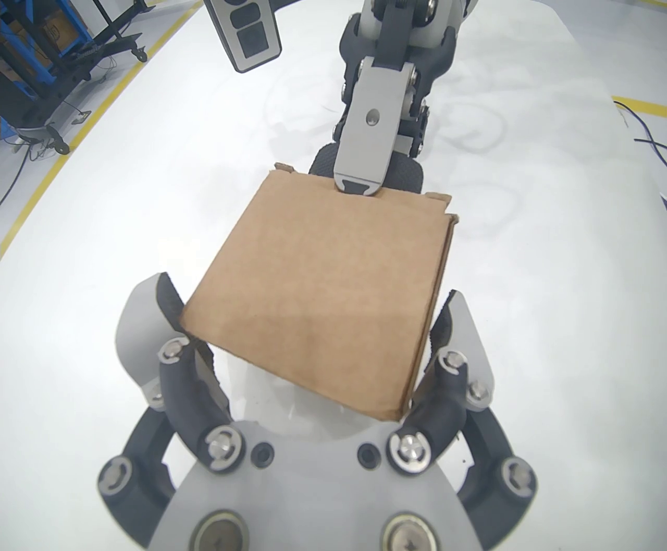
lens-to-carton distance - 9 centimetres.
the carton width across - 8 centimetres.
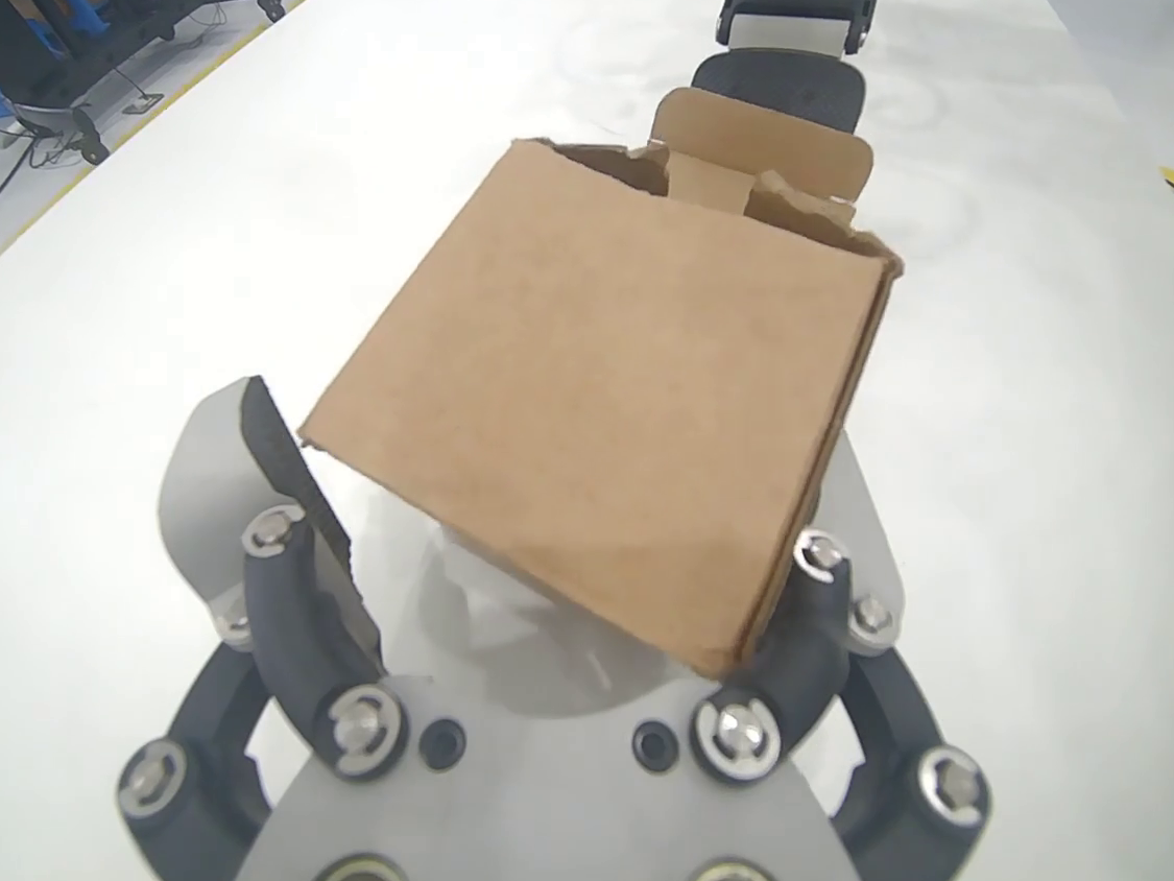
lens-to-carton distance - 9 centimetres.
